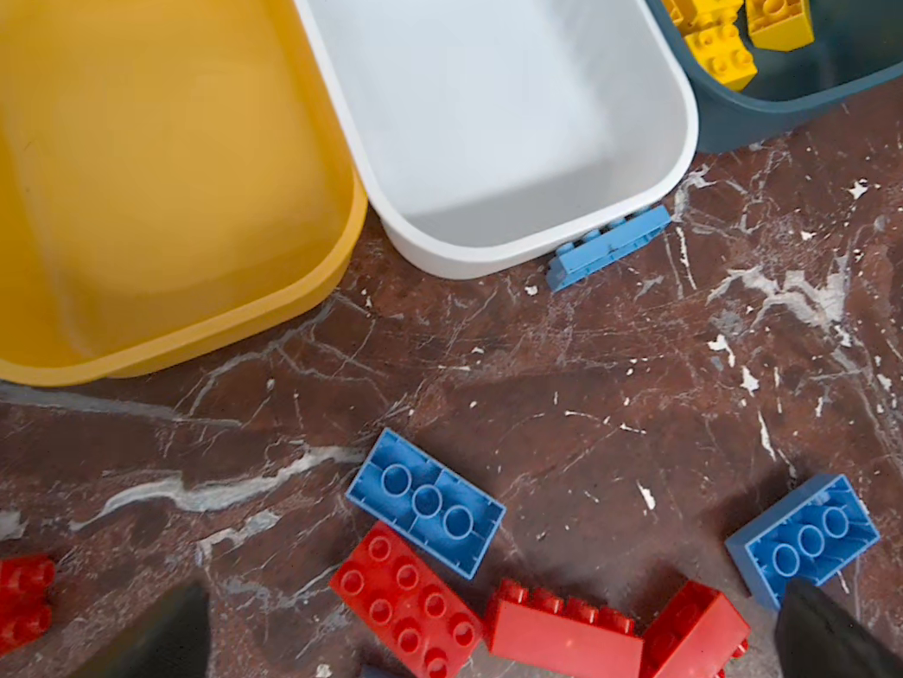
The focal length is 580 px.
- Of the white tub and the blue lego at pixel (814, 532), which is a longer way from the camera? Format: JSON
- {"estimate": "white tub"}
- Where along the depth axis is the blue brick at pixel (404, 489), counting from the camera in inches? No need to be exact. Format: JSON
- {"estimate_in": 10}
